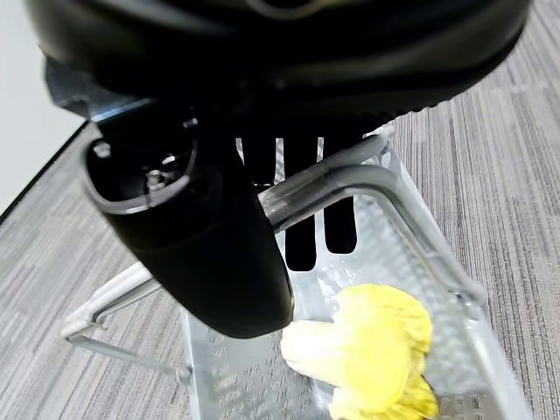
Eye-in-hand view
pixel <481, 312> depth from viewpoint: 0.138 metres
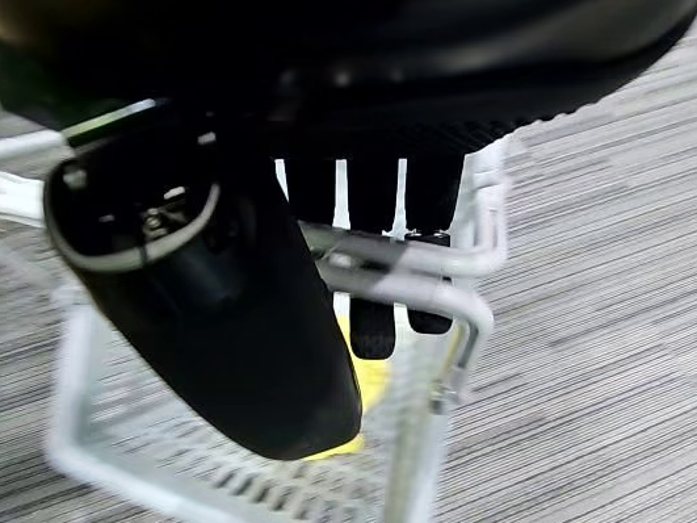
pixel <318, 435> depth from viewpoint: 0.083 metres
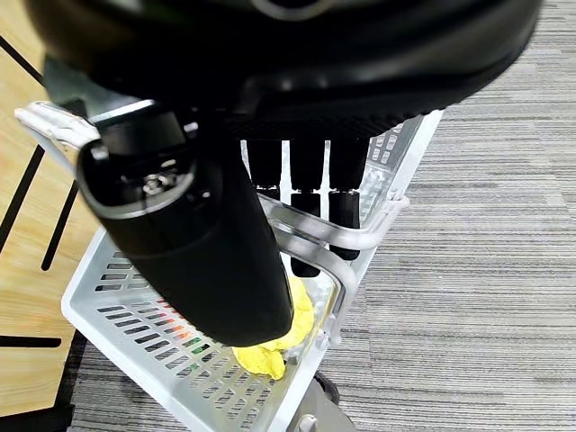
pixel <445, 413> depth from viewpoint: 0.506 metres
